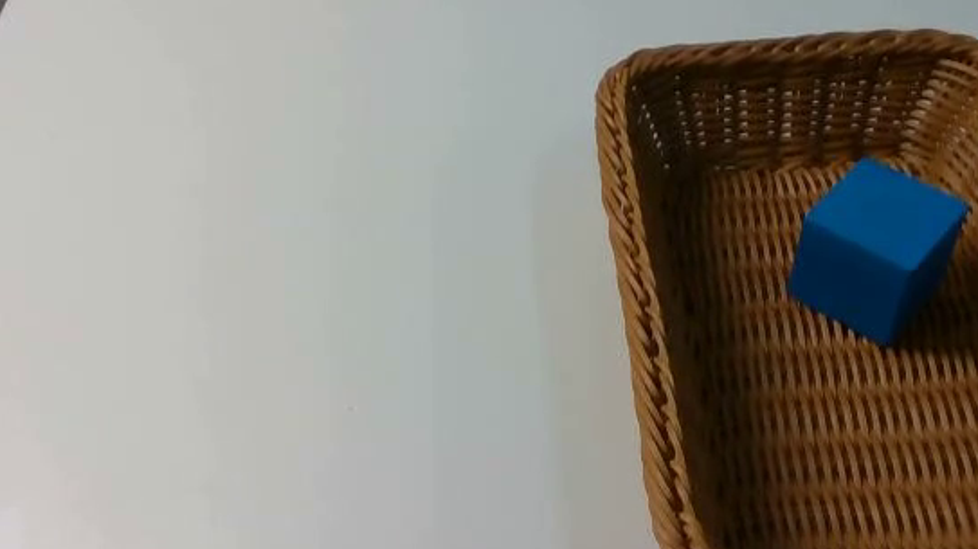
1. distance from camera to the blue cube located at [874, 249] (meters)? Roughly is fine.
0.46 m
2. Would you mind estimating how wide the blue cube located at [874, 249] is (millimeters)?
66 mm
